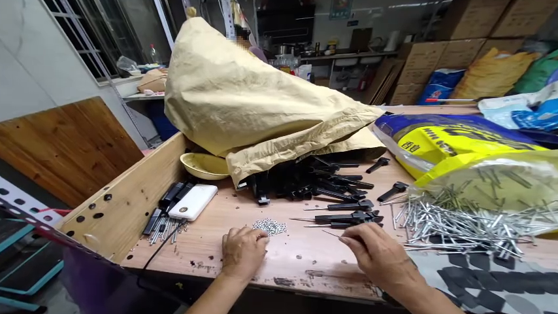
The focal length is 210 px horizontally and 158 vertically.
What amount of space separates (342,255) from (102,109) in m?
1.49

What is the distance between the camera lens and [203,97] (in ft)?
1.77

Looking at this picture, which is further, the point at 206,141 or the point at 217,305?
the point at 206,141

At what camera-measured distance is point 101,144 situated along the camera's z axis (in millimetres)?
1104

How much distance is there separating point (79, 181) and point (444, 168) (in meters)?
1.46

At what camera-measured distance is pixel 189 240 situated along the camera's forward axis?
0.41m

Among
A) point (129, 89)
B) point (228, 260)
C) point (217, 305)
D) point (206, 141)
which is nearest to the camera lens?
point (217, 305)

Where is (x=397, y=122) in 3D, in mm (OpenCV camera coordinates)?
(412, -160, 817)

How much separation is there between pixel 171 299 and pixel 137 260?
31.7cm

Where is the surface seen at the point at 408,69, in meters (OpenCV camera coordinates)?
(1.226, -1.104, 2.308)

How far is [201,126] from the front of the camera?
0.56 meters

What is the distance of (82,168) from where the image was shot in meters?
0.96

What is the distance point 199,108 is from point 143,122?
5.819 feet

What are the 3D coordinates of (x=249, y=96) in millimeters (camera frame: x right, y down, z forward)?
(-75, -193, 518)

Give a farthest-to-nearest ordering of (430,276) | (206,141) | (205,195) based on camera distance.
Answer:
(206,141) > (205,195) > (430,276)

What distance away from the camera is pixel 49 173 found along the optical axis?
81.3 cm

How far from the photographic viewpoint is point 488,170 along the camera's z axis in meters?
0.67

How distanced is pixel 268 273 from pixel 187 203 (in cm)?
27.9

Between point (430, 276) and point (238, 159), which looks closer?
point (430, 276)

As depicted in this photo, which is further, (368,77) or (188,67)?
(368,77)

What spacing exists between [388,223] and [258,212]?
11.57 inches

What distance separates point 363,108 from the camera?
513mm

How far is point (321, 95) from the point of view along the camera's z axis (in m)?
0.50
